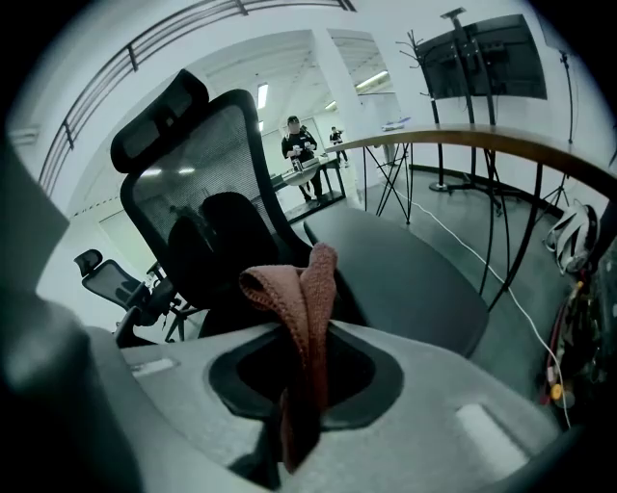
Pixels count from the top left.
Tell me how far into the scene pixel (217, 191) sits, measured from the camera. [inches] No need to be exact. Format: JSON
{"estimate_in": 13}
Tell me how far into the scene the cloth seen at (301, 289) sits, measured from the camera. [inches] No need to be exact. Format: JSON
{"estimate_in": 4}
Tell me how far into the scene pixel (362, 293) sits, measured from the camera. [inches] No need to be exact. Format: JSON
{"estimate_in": 4}
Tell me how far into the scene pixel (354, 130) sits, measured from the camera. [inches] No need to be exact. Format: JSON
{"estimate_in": 61}
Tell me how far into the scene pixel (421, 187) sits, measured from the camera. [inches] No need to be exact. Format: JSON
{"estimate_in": 57}
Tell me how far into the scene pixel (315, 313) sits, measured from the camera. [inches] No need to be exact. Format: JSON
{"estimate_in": 4}
